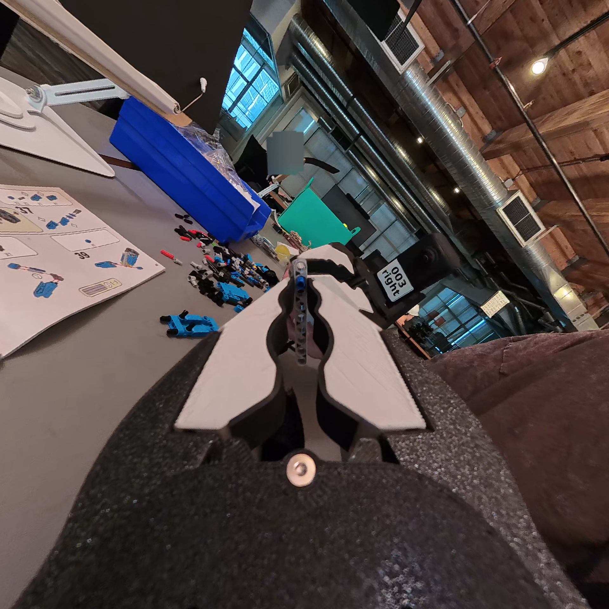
How far is the spot at pixel [119, 302] from me, looking through this camera? Answer: 0.7 feet.
How far is the spot at pixel [589, 546] from me, looking through this camera? Answer: 0.7 feet.
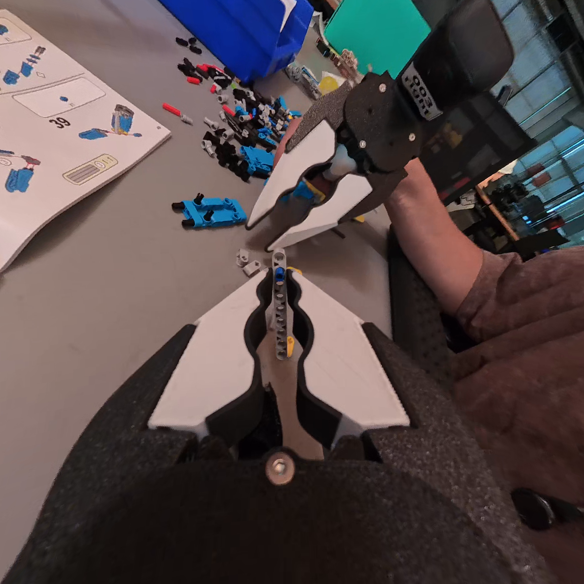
How far is the spot at pixel [129, 428] from me, looking through this camera? Answer: 0.2 feet.
How far is the spot at pixel [158, 355] from me, looking through this camera? Answer: 0.3 feet.
